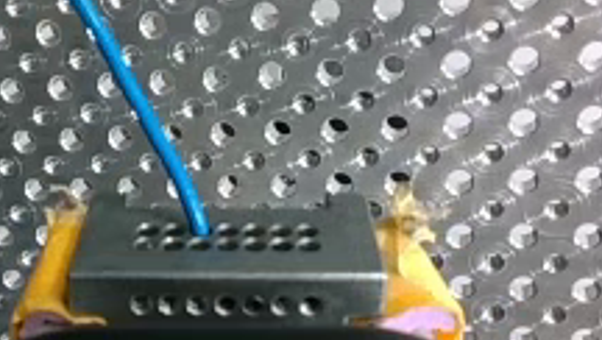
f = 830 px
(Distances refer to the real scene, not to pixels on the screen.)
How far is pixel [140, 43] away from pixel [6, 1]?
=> around 5.1 centimeters
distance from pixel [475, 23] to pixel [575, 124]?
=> around 4.5 centimeters
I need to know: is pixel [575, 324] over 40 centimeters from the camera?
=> no
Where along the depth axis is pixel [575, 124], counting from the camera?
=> around 27.2 centimeters
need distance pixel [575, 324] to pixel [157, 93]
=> around 16.7 centimeters
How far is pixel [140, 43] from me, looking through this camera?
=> around 28.7 centimeters
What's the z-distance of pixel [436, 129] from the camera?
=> around 28.1 centimeters
